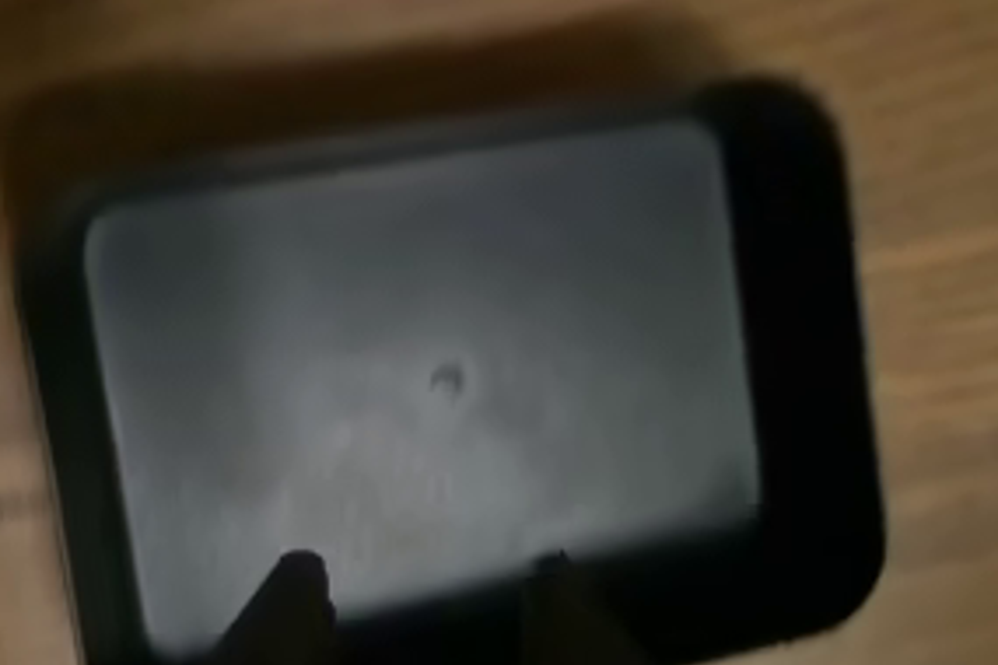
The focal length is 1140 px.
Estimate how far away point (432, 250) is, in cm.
28.1
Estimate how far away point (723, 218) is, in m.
0.299
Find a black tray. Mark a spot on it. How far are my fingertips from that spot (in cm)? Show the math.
Where the fingertips would meet: at (426, 622), depth ≈ 9.6 cm
Black tray: at (453, 351), depth ≈ 28.3 cm
Forward = object depth − fingertip depth = 28.3 − 9.6 = 18.7 cm
Right of the fingertips ≈ 0.7 cm
Down from the fingertips ≈ 0.1 cm
Total distance = √(forward² + right² + down²) = √(18.7² + 0.7² + 0.1²) = 18.7 cm
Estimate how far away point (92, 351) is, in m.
0.262
